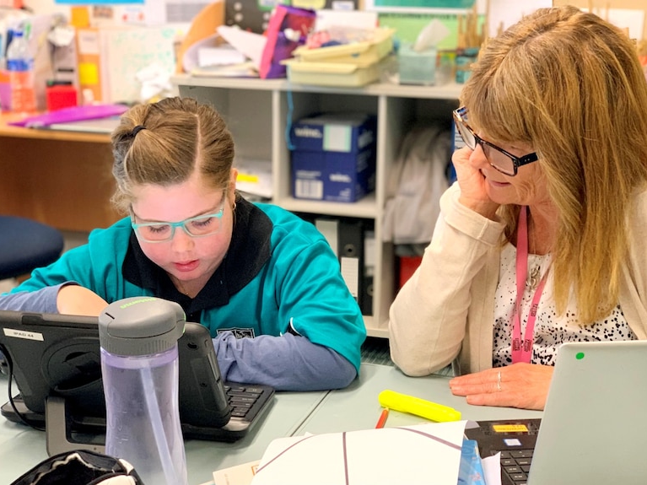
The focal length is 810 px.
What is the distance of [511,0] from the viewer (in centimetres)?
247

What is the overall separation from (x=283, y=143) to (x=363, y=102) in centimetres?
45

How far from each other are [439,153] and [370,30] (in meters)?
0.47

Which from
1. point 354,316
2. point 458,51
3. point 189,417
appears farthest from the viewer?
point 458,51

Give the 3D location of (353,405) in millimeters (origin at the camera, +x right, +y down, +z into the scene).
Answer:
(46, 252, 1245)

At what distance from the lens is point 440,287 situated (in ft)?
4.49

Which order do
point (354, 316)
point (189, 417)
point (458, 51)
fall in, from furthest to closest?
1. point (458, 51)
2. point (354, 316)
3. point (189, 417)

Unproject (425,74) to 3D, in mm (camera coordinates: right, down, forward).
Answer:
(321, -528, 2528)

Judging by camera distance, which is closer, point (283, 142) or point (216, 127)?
point (216, 127)

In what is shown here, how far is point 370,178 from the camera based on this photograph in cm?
286

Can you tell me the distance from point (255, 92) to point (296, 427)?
212 centimetres

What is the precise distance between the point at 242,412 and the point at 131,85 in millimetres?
2512

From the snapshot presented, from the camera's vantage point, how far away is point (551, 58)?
1.22m

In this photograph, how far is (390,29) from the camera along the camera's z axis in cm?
270

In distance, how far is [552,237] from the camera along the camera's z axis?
4.62ft

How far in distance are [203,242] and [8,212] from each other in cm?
268

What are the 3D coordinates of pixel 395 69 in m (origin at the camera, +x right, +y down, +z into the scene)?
(0.24, -0.59, 2.74)

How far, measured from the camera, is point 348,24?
2952 mm

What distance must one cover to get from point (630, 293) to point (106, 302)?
0.87m

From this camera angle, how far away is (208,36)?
293 centimetres

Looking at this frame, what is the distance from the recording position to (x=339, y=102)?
304cm

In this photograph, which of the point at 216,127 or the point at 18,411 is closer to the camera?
the point at 18,411

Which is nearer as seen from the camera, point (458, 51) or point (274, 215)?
point (274, 215)
